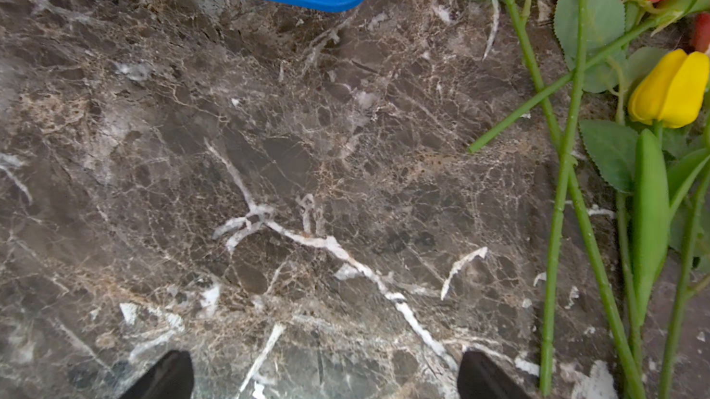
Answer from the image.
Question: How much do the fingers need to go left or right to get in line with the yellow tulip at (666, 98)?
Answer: 21.6 cm to the right

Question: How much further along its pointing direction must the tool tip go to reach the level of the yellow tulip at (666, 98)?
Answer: ~14.2 cm

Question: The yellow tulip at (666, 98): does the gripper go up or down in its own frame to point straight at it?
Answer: up

